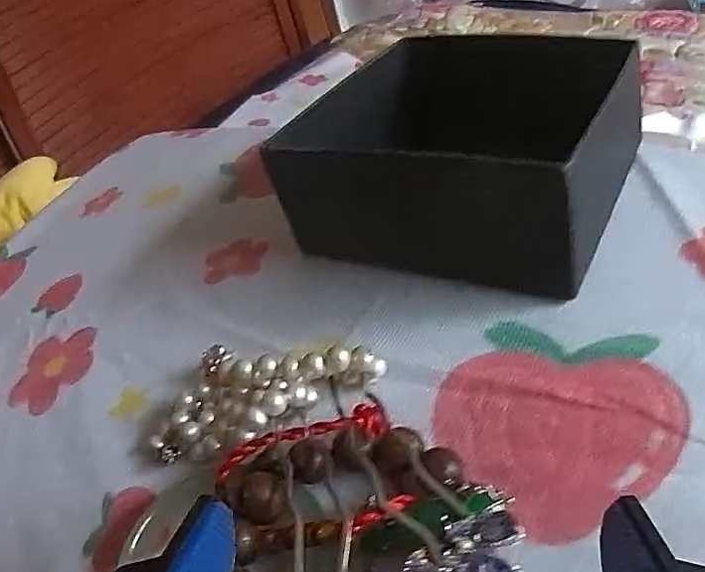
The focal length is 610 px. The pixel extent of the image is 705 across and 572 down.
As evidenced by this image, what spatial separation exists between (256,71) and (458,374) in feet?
3.96

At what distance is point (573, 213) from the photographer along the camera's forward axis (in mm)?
186

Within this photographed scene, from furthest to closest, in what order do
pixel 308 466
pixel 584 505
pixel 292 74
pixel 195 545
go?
1. pixel 292 74
2. pixel 308 466
3. pixel 584 505
4. pixel 195 545

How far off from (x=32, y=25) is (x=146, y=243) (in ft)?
2.42

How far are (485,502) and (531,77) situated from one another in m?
0.22

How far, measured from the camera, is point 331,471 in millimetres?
172

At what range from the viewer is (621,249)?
8.75 inches

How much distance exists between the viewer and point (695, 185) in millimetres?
242

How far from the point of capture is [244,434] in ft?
0.60

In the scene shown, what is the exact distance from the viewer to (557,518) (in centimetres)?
14.8

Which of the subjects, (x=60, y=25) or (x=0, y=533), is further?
(x=60, y=25)

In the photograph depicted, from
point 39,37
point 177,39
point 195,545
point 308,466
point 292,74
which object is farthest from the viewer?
point 292,74

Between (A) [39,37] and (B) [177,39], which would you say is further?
(B) [177,39]

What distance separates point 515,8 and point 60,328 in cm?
133.0

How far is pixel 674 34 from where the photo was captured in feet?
3.42

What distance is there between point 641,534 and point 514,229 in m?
0.13

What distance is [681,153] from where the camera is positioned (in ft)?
0.87

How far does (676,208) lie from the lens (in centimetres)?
23.3

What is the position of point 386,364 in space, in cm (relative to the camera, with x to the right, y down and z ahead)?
(1.2, 2.7, 21.0)

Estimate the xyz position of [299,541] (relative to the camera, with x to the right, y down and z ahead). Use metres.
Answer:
(-0.015, 0.065, 0.148)

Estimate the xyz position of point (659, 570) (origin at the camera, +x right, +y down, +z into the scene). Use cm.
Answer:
(4.8, 4.5, 8.1)

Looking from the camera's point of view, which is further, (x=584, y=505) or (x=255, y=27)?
(x=255, y=27)

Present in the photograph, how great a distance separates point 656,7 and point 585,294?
1944mm
